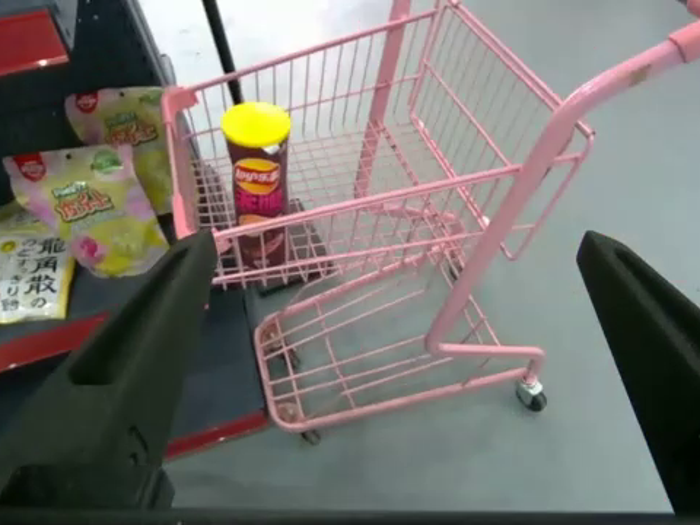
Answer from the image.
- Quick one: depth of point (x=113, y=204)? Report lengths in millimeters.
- 673 mm
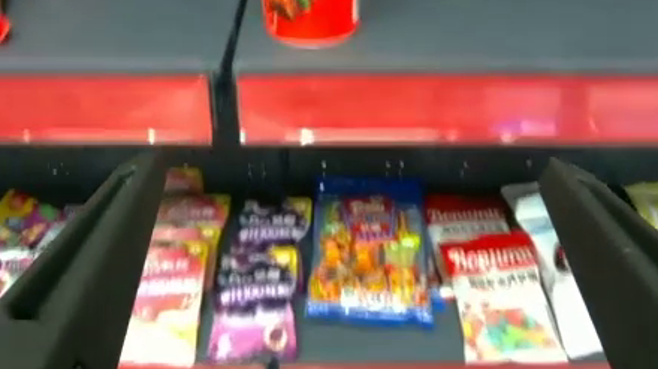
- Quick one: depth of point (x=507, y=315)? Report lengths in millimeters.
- 608 mm
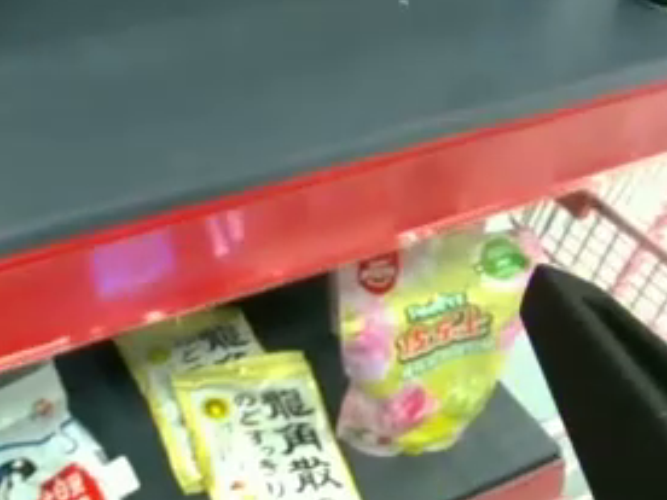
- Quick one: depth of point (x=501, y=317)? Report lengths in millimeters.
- 679 mm
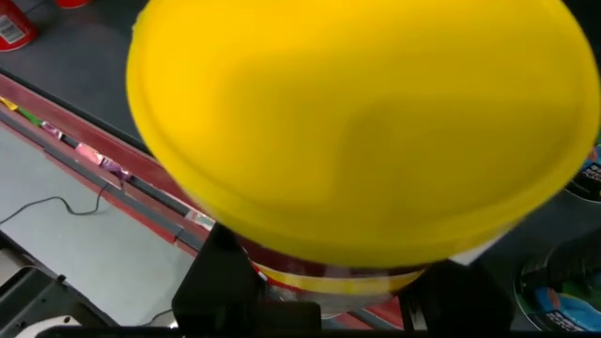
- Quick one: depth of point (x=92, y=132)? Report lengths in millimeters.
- 375 mm
